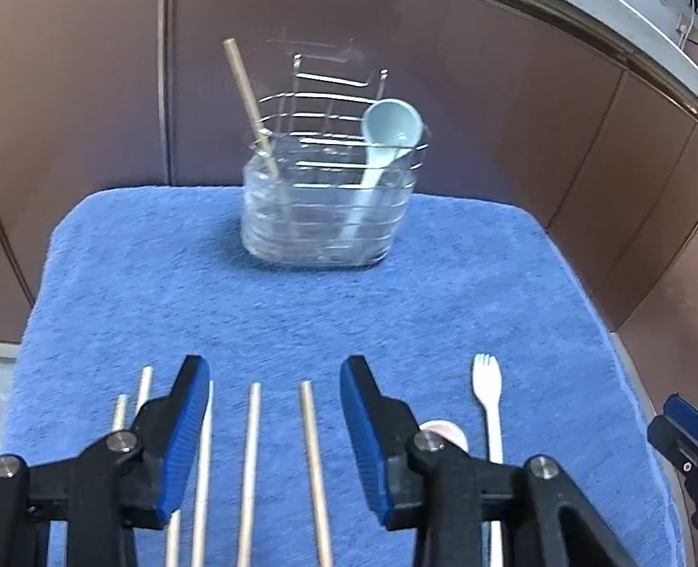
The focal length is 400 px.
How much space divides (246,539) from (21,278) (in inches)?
20.59

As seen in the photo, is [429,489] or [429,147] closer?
[429,489]

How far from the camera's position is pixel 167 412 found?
0.085 m

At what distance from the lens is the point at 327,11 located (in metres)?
0.306

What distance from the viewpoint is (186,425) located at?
0.088 meters

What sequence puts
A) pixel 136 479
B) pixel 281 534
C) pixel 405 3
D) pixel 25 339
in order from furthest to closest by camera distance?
pixel 405 3
pixel 25 339
pixel 281 534
pixel 136 479

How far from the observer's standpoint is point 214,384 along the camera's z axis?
26.7 centimetres

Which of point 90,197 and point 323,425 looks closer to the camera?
point 323,425

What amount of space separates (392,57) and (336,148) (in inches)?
5.97

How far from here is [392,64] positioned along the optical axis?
36.1cm

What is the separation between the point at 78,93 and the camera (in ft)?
0.975

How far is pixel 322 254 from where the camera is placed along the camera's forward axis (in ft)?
1.153

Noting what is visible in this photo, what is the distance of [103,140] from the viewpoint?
1.129 feet

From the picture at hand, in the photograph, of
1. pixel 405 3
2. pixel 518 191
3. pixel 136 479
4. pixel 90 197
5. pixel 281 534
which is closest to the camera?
pixel 136 479

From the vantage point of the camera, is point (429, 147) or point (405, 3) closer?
point (405, 3)

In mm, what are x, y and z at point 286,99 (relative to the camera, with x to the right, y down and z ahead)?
(-58, -184, 366)

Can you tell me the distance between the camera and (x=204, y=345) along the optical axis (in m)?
0.286

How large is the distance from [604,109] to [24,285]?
89.7 centimetres

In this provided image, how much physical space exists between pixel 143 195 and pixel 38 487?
38.4 centimetres

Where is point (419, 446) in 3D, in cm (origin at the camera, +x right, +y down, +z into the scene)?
(1.6, 3.5, 8.0)

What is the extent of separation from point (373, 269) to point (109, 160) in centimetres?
30.6

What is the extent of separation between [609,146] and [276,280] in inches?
21.11

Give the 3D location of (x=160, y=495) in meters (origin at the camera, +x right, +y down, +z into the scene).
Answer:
(-0.034, 0.042, 0.064)
